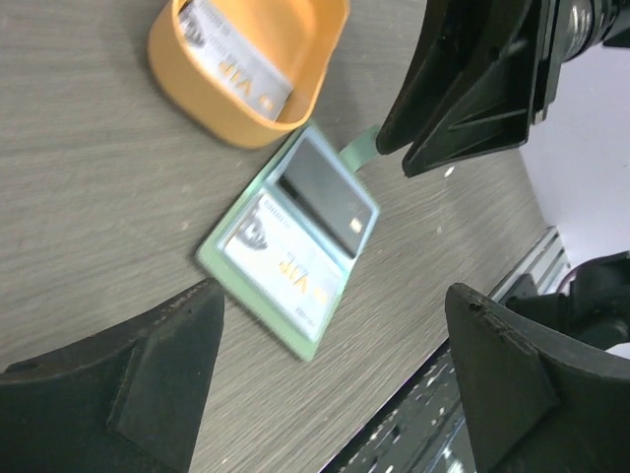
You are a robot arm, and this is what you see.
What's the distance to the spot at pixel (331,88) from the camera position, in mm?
~373 millimetres.
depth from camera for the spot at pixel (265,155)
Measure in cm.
~30.3 centimetres.
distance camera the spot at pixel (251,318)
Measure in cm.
~26.3 centimetres.
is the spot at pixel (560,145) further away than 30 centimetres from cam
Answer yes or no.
Yes.
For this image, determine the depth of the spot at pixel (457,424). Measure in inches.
~14.9 inches.
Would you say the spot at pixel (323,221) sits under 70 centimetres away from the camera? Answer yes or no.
Yes.
